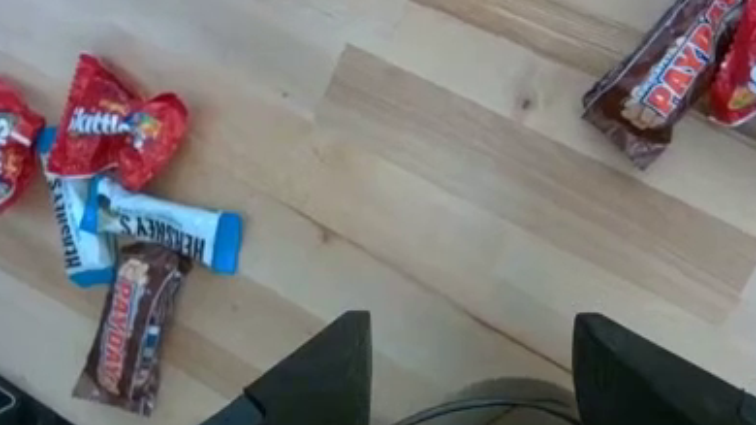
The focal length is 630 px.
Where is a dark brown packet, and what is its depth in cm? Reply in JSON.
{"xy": [119, 379], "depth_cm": 34.4}
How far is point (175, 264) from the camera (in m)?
0.339
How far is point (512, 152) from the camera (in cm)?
30.0
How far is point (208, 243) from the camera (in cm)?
33.2
